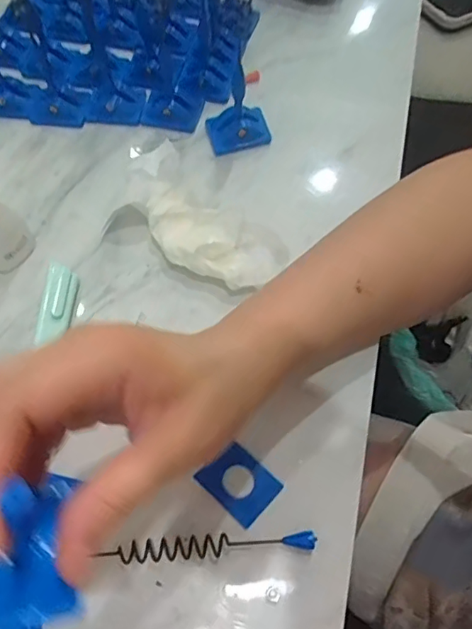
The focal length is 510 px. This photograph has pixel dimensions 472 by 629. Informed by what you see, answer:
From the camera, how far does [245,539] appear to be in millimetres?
274

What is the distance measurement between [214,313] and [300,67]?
9.02 inches

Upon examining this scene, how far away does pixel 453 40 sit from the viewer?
543 mm

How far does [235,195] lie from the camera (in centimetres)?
36.9

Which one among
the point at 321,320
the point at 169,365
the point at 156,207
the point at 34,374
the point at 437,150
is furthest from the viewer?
the point at 437,150

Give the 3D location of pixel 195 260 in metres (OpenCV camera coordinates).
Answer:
(-0.027, -0.034, 0.331)

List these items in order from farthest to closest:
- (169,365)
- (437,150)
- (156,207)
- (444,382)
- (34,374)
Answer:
(444,382)
(437,150)
(156,207)
(169,365)
(34,374)

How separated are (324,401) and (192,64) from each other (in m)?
0.284

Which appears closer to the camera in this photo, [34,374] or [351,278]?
[34,374]

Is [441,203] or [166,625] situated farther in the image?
[441,203]

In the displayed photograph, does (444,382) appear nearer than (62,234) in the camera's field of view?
No

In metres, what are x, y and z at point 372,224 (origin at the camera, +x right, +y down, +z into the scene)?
(0.074, -0.048, 0.292)

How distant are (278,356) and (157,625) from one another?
15.5cm

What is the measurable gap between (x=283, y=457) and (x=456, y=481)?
0.230 m

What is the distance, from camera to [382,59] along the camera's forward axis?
1.413ft

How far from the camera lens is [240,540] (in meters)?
0.274

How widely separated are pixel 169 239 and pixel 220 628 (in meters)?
0.230

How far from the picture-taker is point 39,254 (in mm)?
352

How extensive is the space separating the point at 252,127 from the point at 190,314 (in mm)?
151

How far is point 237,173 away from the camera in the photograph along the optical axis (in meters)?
0.386

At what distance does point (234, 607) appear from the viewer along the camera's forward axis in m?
0.261

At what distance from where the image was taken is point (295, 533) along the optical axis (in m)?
0.274

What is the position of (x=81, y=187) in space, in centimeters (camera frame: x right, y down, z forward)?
(-11.6, -9.5, 38.0)
